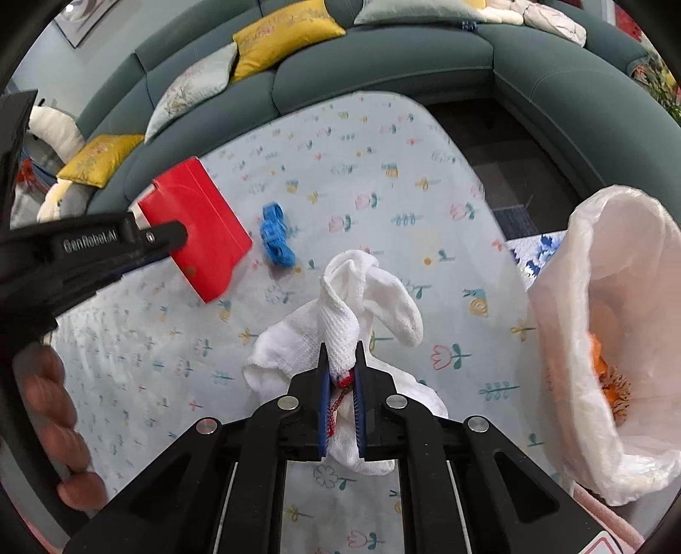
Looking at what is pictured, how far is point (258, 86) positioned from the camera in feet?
2.007

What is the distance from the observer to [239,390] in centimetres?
17.6

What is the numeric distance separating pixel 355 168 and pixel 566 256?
194mm

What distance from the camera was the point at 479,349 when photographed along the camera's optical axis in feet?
0.462

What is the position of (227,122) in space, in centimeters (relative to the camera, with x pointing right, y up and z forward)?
(-34.7, 49.6, 63.1)

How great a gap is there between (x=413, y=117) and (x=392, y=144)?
0.059 metres

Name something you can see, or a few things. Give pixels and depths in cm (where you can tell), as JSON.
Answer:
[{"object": "pale pink bag", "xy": [605, 341]}, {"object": "bunched white cloth", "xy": [341, 324], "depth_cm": 10.8}]

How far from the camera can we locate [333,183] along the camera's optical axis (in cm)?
23.2

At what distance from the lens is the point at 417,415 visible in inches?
2.72

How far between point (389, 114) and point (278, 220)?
0.614 ft

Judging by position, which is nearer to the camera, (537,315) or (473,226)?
(537,315)

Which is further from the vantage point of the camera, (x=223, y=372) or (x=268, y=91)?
(x=268, y=91)

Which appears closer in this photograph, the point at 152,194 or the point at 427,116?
the point at 152,194

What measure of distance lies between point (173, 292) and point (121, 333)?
123mm

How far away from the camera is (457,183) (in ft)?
0.632

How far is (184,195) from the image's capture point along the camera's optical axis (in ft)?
0.486

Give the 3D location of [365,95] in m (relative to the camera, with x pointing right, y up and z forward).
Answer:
(0.033, 0.267, 0.297)

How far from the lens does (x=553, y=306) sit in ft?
0.382
